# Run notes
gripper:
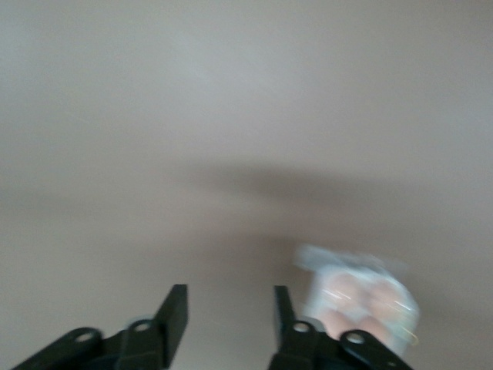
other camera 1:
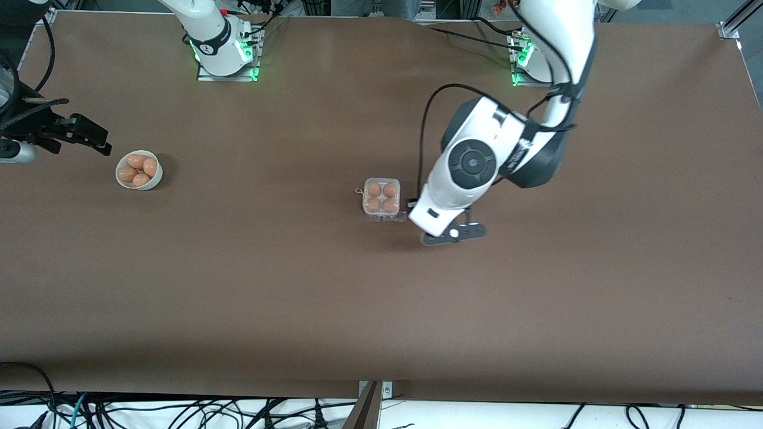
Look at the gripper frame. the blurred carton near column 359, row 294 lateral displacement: Right 13.9 cm
